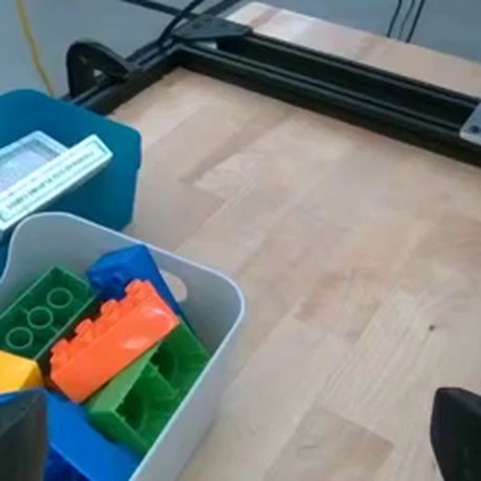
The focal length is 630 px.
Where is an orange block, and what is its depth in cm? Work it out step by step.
Pixel: (135, 322)
Edge pixels: (54, 383), (161, 298)
Apparent span = √((161 − 54)² + (383 − 298)²) = 137 px
Physical span ≈ 6.4 cm
Distance from the camera = focal length × physical span ÷ apparent span = 630 × 6.4 ÷ 137 = 29.4 cm
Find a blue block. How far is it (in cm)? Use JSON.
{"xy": [125, 265], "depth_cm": 32.4}
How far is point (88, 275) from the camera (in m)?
0.335
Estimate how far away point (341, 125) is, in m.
0.558
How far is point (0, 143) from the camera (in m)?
0.475
